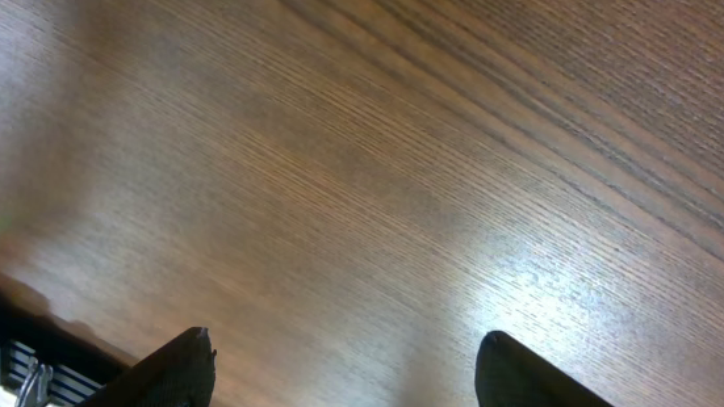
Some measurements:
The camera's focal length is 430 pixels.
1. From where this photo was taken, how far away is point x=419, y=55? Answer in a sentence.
Point x=419, y=55 has a depth from the camera of 185 mm.
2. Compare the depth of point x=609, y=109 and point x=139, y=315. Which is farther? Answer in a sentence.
Ranking point x=609, y=109 and point x=139, y=315 by depth, the farther comes out as point x=139, y=315.
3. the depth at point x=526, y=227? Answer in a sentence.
The depth of point x=526, y=227 is 214 mm.
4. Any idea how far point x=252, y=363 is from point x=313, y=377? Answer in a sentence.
Measured in 3D, the distance from point x=252, y=363 to point x=313, y=377 is 46 mm.
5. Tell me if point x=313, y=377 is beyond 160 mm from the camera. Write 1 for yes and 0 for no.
1
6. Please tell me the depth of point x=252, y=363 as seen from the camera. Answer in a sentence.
The depth of point x=252, y=363 is 311 mm.
